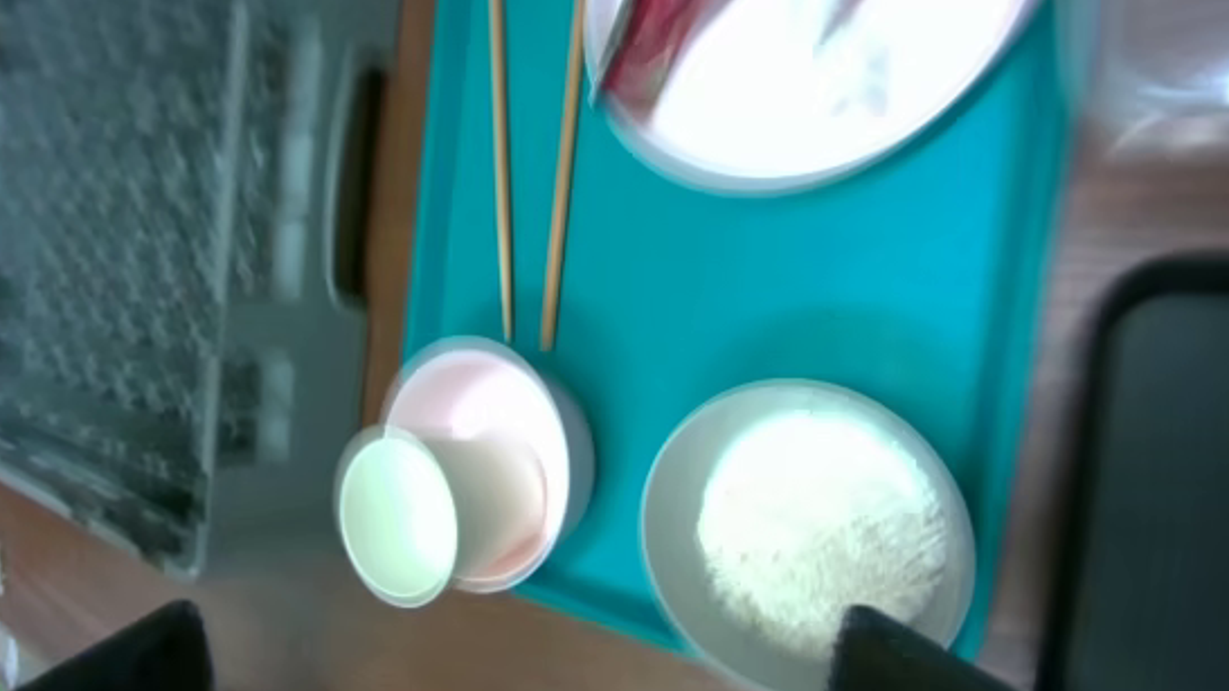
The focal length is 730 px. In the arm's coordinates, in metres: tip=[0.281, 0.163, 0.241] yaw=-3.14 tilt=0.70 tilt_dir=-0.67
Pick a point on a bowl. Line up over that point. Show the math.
Bowl: at (782, 674)
Where the gripper would land: (845, 456)
Gap right in the picture ~ -0.019 m
Gap up in the picture ~ -0.086 m
Picture right, in the arm's axes = (cos(yaw), sin(yaw)) = (cos(-3.14), sin(-3.14)) = (-1.000, -0.002)
Picture up, in the arm's axes = (-sin(yaw), cos(yaw)) = (0.002, -1.000)
Move = gap right * picture right + gap up * picture up = -0.019 * (-1.000, -0.002) + (-0.086) * (0.002, -1.000) = (0.019, 0.086) m
Target = tip + move = (0.281, 0.163) + (0.019, 0.086) = (0.300, 0.249) m
Distance to move = sqrt(0.019**2 + 0.086**2) = 0.088 m
Lined up before moving (within 0.02 m)? 0.088 >= 0.02, so no
